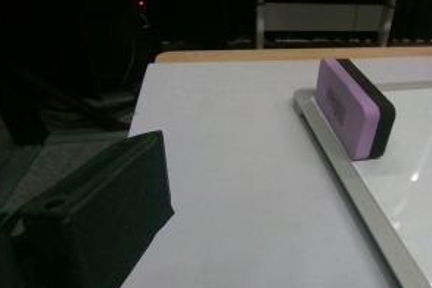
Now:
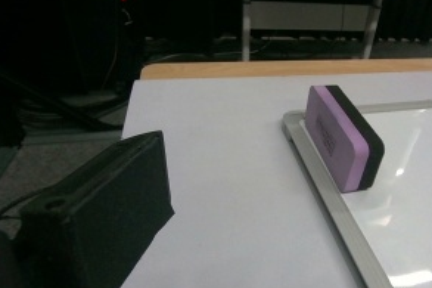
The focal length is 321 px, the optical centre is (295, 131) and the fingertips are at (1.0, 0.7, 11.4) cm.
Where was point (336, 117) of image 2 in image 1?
[346, 84]
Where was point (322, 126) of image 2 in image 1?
[332, 97]
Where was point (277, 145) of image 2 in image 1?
[288, 120]
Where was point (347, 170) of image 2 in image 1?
[357, 135]
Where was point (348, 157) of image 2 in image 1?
[358, 121]
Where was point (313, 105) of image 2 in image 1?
[323, 77]
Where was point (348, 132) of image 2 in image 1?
[358, 97]
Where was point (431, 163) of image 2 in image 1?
out of view
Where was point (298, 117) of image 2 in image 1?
[309, 94]
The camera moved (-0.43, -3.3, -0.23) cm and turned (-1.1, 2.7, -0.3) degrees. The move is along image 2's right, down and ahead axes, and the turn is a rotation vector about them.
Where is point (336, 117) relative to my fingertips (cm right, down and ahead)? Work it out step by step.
Match in image 1: (346, 84)
Lens distortion: small
Corrected for the turn = (346, 84) rotated by (1.1, -2.7, 0.3) degrees = (331, 78)
Disparity in y = 78 - 117 = -39 px
Pixels from centre = 78 - 131 = -53 px
Depth = (focal length * move down - pixels from centre * move ahead) / disparity = (321 * (-3.3) - (-53) * (-0.23)) / (-39) = (-1059.3 - 12.19) / (-39) = -1071.49 / (-39) = 27.5 cm
Right of the camera = (x - centre x) * depth / focal length = (336 - 295) * 27.5 / 321 = 3.5 cm
Down from the camera = (y - centre y) * depth / focal length = (117 - 131) * 27.5 / 321 = -1.2 cm
Offset = (right, down, depth) - fingertips = (3.5, -1.2, 27.5) - (1.0, 0.7, 11.4) = (2.5, -1.9, 16.1) cm
If I closed now, would that point be between the fingertips? no
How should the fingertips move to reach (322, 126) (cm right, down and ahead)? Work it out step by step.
Match in image 1: (332, 97)
Lens distortion: small
Corrected for the turn = (332, 97) rotated by (1.1, -2.7, 0.3) degrees = (317, 91)
Disparity in y = 91 - 126 = -35 px
Pixels from centre = 91 - 131 = -40 px
Depth = (focal length * move down - pixels from centre * move ahead) / disparity = (321 * (-3.3) - (-40) * (-0.23)) / (-35) = (-1059.3 - 9.2) / (-35) = -1068.5 / (-35) = 30.5 cm
Right of the camera = (x - centre x) * depth / focal length = (322 - 295) * 30.5 / 321 = 2.6 cm
Down from the camera = (y - centre y) * depth / focal length = (126 - 131) * 30.5 / 321 = -0.5 cm
Offset = (right, down, depth) - fingertips = (2.6, -0.5, 30.5) - (1.0, 0.7, 11.4) = (1.6, -1.2, 19.1) cm
If I closed now, would that point be between the fingertips? no
